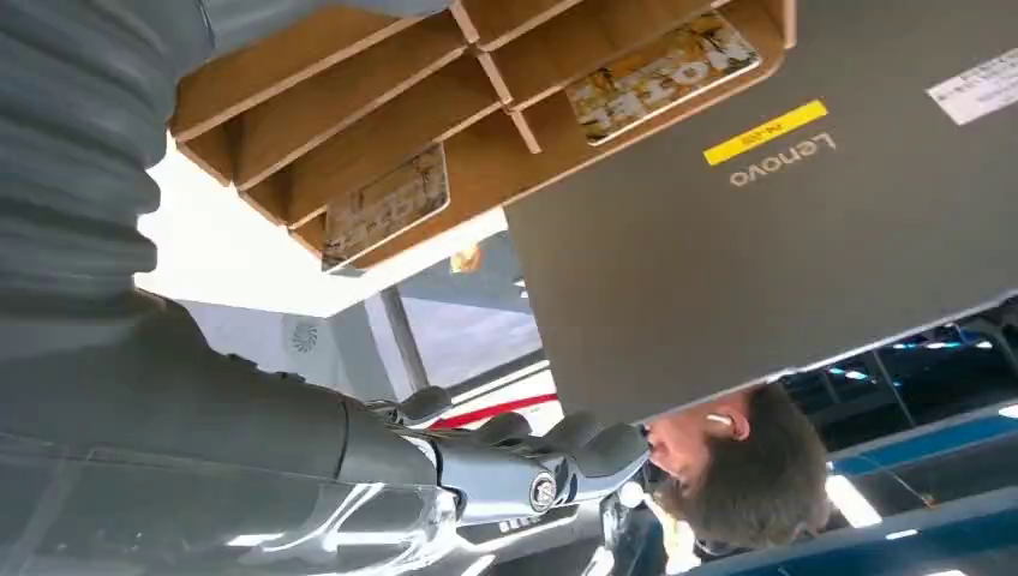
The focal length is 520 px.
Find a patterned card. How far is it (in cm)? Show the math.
Position in the image: (701, 54)
Opposite edges: (577, 115), (740, 34)
Span in the image = sqrt((740 - 577)**2 + (115 - 34)**2) = 182 px
Actual span ~ 5.5 cm
Distance = focal length * actual span / span in the image = 520 * 5.5 / 182 = 15.7 cm
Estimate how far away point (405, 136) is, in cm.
20.2
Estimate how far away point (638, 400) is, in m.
0.301
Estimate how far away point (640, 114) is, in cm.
15.9
